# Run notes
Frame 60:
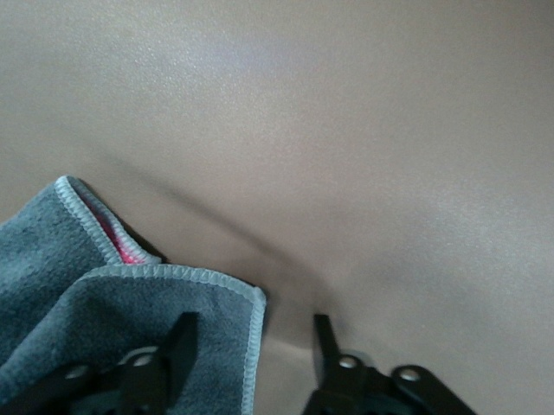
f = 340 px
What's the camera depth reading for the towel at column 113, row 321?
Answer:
about 131 mm
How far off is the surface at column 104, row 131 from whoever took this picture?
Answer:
about 145 mm
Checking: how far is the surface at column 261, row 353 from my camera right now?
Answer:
about 159 mm
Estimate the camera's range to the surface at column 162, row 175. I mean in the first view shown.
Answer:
about 148 mm
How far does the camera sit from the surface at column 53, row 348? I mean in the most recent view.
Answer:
about 114 mm
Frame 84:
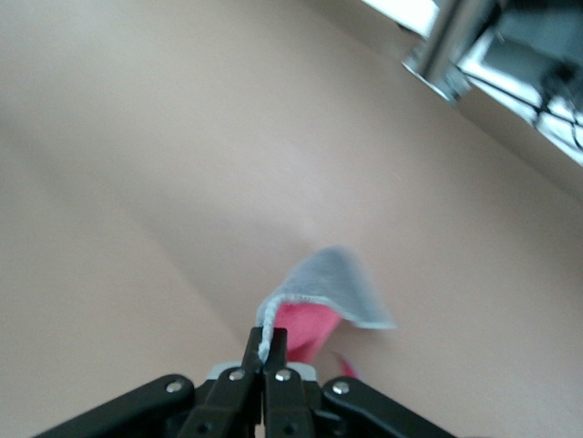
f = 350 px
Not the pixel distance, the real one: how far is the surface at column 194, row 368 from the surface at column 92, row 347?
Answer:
about 140 mm
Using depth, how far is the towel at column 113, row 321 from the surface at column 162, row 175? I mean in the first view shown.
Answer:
about 63 mm
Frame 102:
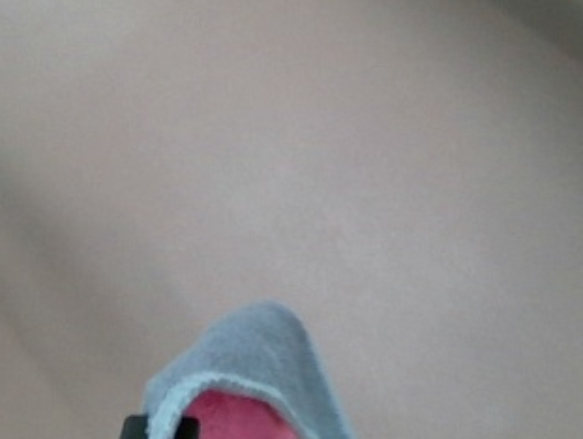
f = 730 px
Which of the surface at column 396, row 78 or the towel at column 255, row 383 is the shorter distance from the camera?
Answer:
the towel at column 255, row 383
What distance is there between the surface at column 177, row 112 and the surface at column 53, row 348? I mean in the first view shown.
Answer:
about 100 mm
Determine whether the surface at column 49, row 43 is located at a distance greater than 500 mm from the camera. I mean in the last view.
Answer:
yep
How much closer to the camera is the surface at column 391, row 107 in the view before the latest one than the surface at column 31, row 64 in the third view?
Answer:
187 mm
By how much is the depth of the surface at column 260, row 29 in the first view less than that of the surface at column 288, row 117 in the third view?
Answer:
475 mm
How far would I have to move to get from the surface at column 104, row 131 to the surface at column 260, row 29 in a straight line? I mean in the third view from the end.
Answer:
about 80 mm
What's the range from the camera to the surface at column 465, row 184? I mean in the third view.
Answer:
about 581 mm
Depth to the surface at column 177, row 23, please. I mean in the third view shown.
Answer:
about 655 mm
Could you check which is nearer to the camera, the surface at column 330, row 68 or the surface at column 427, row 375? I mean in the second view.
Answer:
the surface at column 427, row 375
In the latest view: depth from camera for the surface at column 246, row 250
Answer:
about 581 mm
